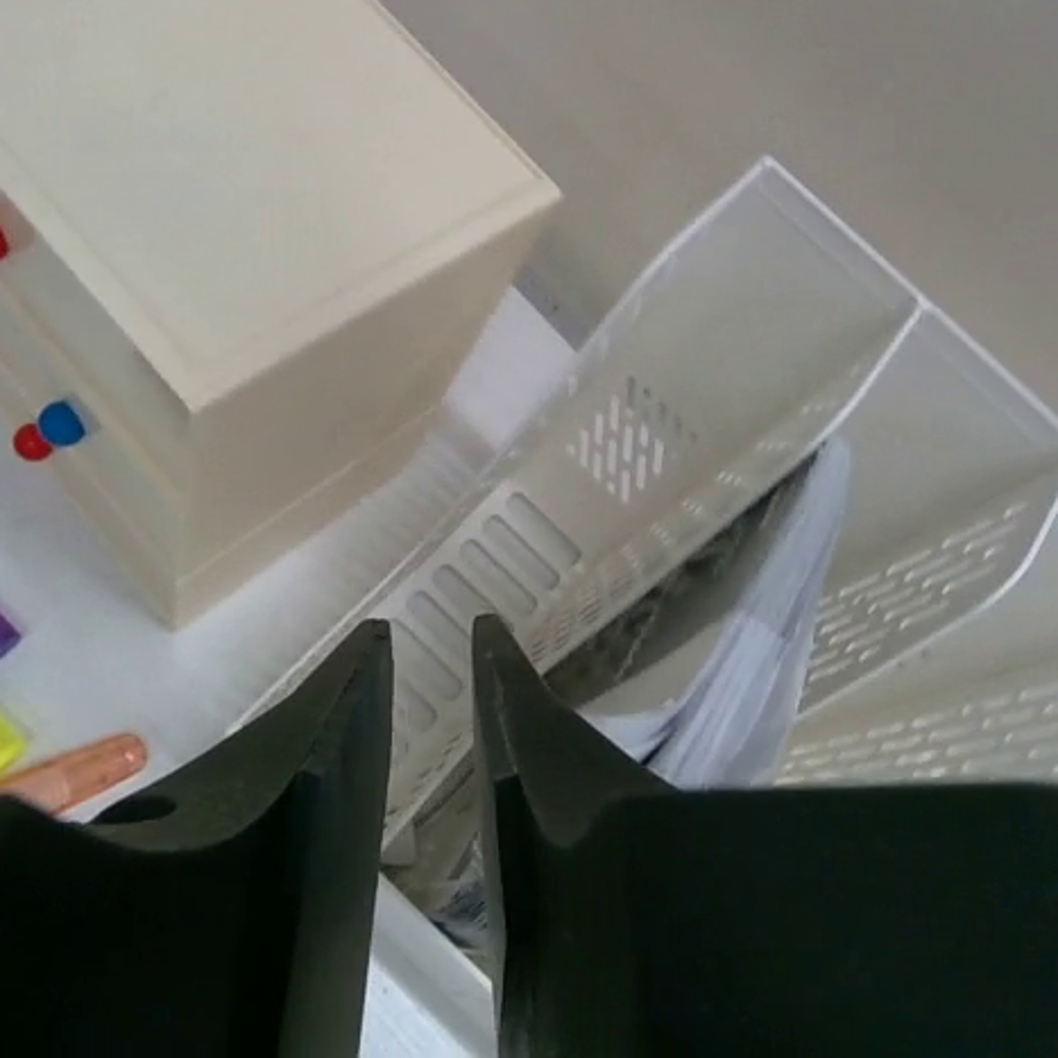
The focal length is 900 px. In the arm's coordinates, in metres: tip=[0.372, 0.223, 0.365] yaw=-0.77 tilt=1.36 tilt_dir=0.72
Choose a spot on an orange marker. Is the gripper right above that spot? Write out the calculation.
Orange marker: at (75, 775)
Where the gripper would land: (241, 859)
Error right in the image ≈ -0.082 m
Error up in the image ≈ 0.034 m
Image right, in the arm's axes = (cos(yaw), sin(yaw)) = (cos(-0.77), sin(-0.77)) = (0.718, -0.696)
Image up, in the arm's axes = (-sin(yaw), cos(yaw)) = (0.696, 0.718)
Move = error right · image right + error up · image up = -0.082 · (0.718, -0.696) + 0.034 · (0.696, 0.718) = (-0.035, 0.081) m
Goal = tip + move = (0.372, 0.223) + (-0.035, 0.081) = (0.337, 0.304) m
Length of the move = √((-0.035)² + 0.081²) = 0.088 m
Lined up (within 0.02 m)? 0.088 ≥ 0.02, so no
